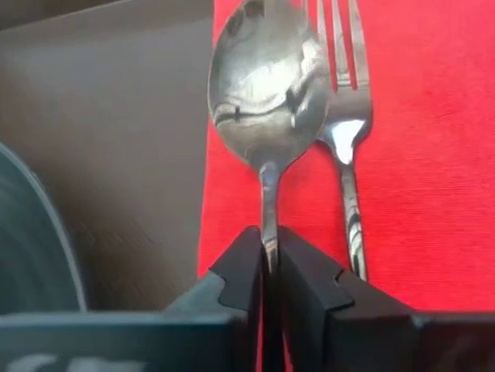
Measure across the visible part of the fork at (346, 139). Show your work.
Physical span ~ 1.5 cm
Edges: (319, 140), (362, 139)
Apparent span = sqrt((362 - 319)**2 + (140 - 139)**2) = 43 px
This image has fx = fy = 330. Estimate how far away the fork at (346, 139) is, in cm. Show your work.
Depth = focal length * physical span / apparent span = 330 * 1.5 / 43 = 11.5 cm
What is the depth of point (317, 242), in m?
0.113
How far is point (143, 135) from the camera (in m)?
0.151
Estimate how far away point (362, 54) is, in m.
0.128
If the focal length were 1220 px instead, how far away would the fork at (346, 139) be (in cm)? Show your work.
Depth = focal length * physical span / apparent span = 1220 * 1.5 / 43 = 42.6 cm
